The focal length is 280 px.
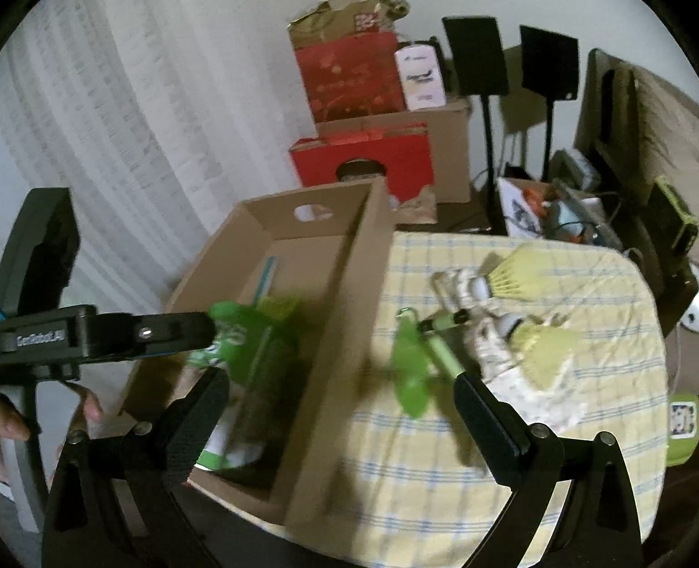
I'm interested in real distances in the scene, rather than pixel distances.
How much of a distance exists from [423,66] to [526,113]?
0.531 m

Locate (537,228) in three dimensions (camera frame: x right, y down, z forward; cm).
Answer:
(46.4, -13.8, 56.0)

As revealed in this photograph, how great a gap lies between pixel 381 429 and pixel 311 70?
0.697 metres

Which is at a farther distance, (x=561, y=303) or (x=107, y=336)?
(x=561, y=303)

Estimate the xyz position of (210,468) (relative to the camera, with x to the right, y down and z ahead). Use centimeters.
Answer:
(-10.2, 13.6, 15.2)

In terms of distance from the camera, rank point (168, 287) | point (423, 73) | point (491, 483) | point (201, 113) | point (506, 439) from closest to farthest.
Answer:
point (506, 439) < point (491, 483) < point (201, 113) < point (168, 287) < point (423, 73)

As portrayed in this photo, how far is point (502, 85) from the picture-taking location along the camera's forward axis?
0.480 metres

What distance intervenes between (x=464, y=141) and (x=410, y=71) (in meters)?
0.208

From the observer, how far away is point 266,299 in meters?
0.359

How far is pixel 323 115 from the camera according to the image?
58.9 cm

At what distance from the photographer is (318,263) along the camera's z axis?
1.276 ft

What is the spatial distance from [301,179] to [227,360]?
0.533 meters

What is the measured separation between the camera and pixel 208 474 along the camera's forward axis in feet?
0.471

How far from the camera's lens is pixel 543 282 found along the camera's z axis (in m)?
0.279

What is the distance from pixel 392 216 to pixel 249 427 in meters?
0.306

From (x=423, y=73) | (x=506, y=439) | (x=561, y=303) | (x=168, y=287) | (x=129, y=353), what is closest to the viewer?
(x=506, y=439)

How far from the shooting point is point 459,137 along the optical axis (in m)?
0.543

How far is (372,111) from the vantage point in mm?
559

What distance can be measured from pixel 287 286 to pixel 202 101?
0.327 m

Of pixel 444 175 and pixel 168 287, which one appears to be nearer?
pixel 168 287

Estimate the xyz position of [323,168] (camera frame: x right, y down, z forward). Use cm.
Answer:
(-5.8, -26.5, 59.6)

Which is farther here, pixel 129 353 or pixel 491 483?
pixel 491 483

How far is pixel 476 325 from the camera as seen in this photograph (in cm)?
22.8
